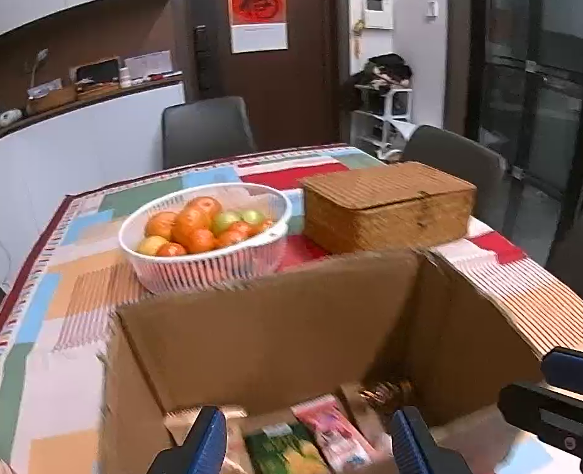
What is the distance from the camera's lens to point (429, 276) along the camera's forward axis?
279 millimetres

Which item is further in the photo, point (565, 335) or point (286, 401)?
point (565, 335)

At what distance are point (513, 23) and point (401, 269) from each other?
1.72 metres

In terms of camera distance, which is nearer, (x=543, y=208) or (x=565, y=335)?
(x=565, y=335)

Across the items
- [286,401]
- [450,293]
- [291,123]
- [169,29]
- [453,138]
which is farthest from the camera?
[291,123]

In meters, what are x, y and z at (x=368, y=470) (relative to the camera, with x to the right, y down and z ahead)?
(0.032, 0.095, 0.137)

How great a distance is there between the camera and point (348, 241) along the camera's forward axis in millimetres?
534

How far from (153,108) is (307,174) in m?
1.16

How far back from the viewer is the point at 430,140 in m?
0.92

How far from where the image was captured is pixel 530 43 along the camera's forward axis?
1284mm

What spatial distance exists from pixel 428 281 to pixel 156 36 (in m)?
2.08

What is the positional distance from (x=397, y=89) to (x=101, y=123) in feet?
5.10

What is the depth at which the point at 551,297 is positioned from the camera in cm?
45.6

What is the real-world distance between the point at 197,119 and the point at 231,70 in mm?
780

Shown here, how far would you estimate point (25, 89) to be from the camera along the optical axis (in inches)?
65.40

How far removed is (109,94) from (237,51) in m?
0.84

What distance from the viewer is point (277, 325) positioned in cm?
27.5

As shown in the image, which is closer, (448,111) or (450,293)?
(450,293)

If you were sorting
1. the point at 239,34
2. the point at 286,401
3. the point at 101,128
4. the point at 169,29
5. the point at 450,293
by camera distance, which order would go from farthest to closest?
1. the point at 239,34
2. the point at 169,29
3. the point at 101,128
4. the point at 286,401
5. the point at 450,293

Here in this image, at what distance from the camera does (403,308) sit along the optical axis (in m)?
0.30

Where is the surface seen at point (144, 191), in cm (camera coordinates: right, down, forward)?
(-37.3, -12.9, 94.5)

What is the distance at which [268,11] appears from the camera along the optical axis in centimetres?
208.9

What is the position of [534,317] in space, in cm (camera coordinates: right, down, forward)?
(31.5, 9.1, 42.3)
